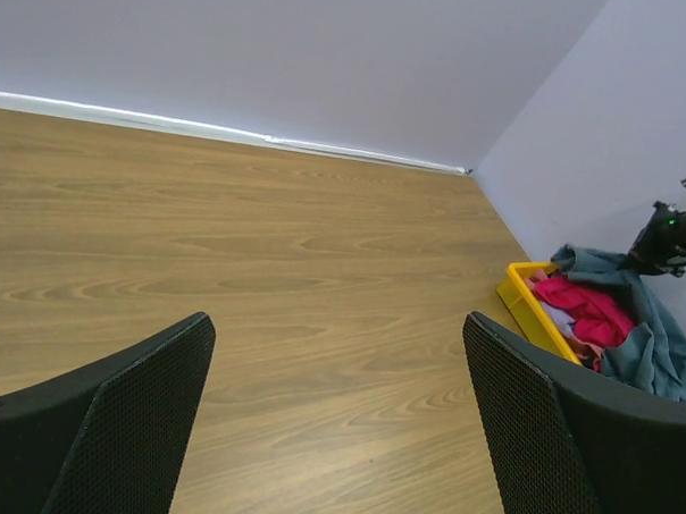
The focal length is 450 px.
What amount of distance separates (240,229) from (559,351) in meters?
0.54

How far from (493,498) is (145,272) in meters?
0.52

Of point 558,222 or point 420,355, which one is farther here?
point 558,222

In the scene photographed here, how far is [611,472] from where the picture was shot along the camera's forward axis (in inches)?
2.45

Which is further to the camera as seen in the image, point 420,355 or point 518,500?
point 420,355

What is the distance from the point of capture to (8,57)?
0.61 meters

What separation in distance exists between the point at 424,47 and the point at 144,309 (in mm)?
652

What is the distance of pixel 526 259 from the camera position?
3.223 feet

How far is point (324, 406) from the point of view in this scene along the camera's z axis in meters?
0.53

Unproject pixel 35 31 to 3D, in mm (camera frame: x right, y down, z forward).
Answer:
(-407, -299, 600)

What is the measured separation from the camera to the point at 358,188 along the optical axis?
2.860 feet

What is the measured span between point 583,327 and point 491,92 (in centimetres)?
52.7

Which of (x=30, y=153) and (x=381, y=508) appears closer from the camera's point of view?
(x=381, y=508)

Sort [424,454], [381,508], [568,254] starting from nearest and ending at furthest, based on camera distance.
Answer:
[381,508]
[424,454]
[568,254]

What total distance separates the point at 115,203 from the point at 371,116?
516mm

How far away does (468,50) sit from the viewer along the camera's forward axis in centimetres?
84.7

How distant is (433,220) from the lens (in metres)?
0.91

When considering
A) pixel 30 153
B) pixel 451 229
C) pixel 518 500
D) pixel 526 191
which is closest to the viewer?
pixel 518 500

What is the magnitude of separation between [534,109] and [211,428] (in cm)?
93.8

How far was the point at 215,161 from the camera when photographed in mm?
740

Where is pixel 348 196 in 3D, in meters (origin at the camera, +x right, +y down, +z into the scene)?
(0.010, -0.113, 0.839)

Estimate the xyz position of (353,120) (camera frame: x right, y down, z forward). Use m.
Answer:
(0.022, -0.271, 0.889)

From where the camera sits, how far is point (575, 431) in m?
0.07
